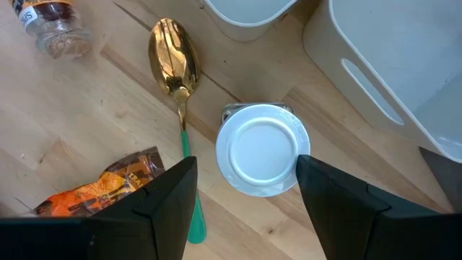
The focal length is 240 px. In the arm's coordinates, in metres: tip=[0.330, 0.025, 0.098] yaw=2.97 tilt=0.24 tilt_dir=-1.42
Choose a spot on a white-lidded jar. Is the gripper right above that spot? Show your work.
White-lidded jar: pixel (261, 149)
Where the gripper would land: (252, 168)
Offset right in the picture ≈ 0.004 m
Offset up in the picture ≈ 0.009 m
Picture right, in the arm's axes = (cos(yaw), sin(yaw)) = (cos(2.97), sin(2.97)) = (-0.985, 0.171)
Picture up, in the arm's axes = (-sin(yaw), cos(yaw)) = (-0.171, -0.985)
Move = offset right × picture right + offset up × picture up = 0.004 × (-0.985, 0.171) + 0.009 × (-0.171, -0.985) = (-0.005, -0.008) m
Goal = tip + move = (0.330, 0.025) + (-0.005, -0.008) = (0.325, 0.017) m
Distance to move = √((-0.005)² + (-0.008)²) = 0.009 m
Lined up (within 0.02 m)? 0.009 < 0.02, so yes
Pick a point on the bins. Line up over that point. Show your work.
Bins: pixel (404, 66)
Where the gripper would land: (252, 168)
Offset right in the picture ≈ 0.133 m
Offset up in the picture ≈ 0.062 m
Picture right, in the arm's axes = (cos(yaw), sin(yaw)) = (cos(2.97), sin(2.97)) = (-0.985, 0.171)
Picture up, in the arm's axes = (-sin(yaw), cos(yaw)) = (-0.171, -0.985)
Move = offset right × picture right + offset up × picture up = 0.133 × (-0.985, 0.171) + 0.062 × (-0.171, -0.985) = (-0.142, -0.038) m
Goal = tip + move = (0.330, 0.025) + (-0.142, -0.038) = (0.188, -0.013) m
Distance to move = √((-0.142)² + (-0.038)²) = 0.147 m
Lined up before moving (within 0.02 m)? 0.147 ≥ 0.02, so no
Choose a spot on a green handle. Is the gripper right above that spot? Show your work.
Green handle: pixel (196, 223)
Where the gripper would land: (252, 168)
Offset right in the picture ≈ -0.050 m
Offset up in the picture ≈ -0.088 m
Picture right, in the arm's axes = (cos(yaw), sin(yaw)) = (cos(2.97), sin(2.97)) = (-0.985, 0.171)
Picture up, in the arm's axes = (-sin(yaw), cos(yaw)) = (-0.171, -0.985)
Move = offset right × picture right + offset up × picture up = -0.050 × (-0.985, 0.171) + (-0.088) × (-0.171, -0.985) = (0.064, 0.078) m
Goal = tip + move = (0.330, 0.025) + (0.064, 0.078) = (0.394, 0.103) m
Distance to move = √(0.064² + 0.078²) = 0.101 m
Lined up (within 0.02 m)? 0.101 ≥ 0.02, so no
